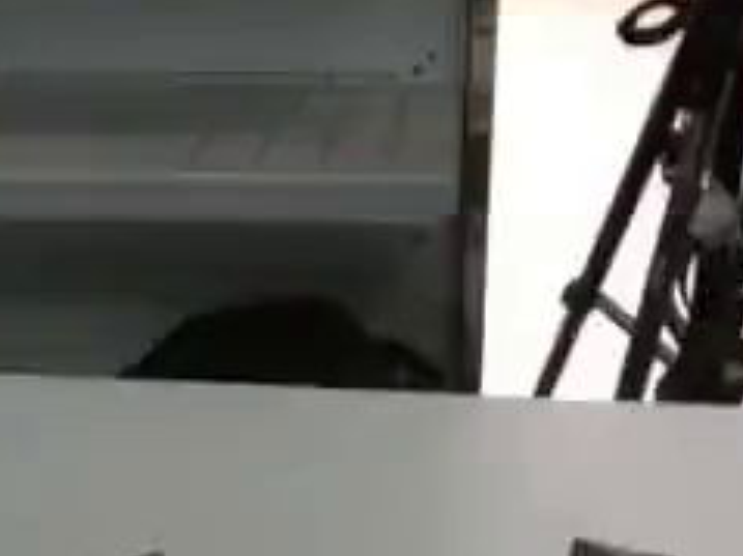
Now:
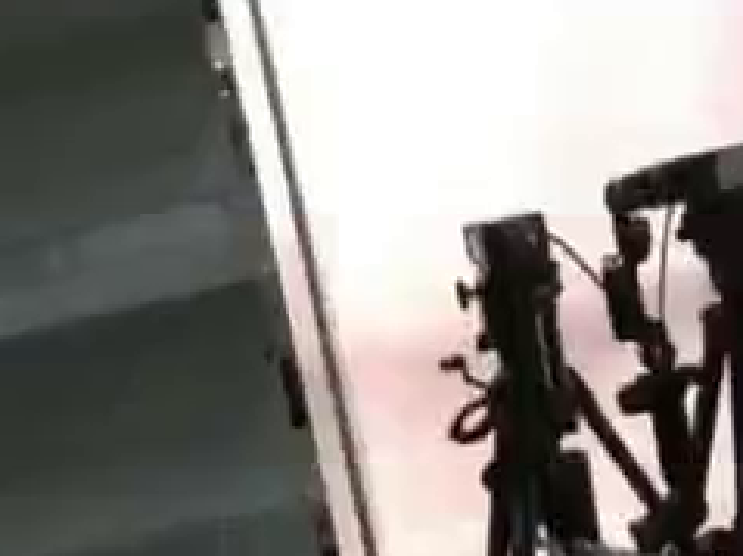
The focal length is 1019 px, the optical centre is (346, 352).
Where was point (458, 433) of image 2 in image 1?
[629, 30]
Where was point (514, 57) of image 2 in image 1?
out of view
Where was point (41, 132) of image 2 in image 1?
out of view
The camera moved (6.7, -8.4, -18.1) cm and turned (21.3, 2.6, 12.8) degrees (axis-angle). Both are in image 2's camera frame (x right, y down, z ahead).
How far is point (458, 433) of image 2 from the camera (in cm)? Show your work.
Same point in image 1: (629, 30)
Lens distortion: small
With the camera's turn undone = (629, 30) rotated by (-21.3, -2.6, -12.8) degrees = (534, 372)
Disparity in x = 534 - 458 = 76 px
Pixels from centre = 534 - 346 = 188 px
Depth = (focal length * move right - pixels from centre * move ahead) / disparity = (1019 * 6.7 - 188 * (-18.1)) / 76 = (6827.3 - (-3402.8)) / 76 = 10230.1 / 76 = 134.6 cm
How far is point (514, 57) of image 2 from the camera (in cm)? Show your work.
Same point in image 1: out of view, so can't triangulate
Estimated depth ~ 160.3 cm
